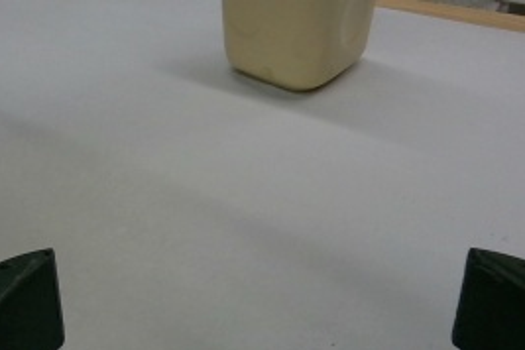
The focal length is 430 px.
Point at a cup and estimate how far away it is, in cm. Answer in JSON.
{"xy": [299, 40], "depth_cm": 25.1}
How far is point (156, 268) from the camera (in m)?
0.188
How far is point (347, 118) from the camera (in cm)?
25.9
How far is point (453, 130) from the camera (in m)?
0.245
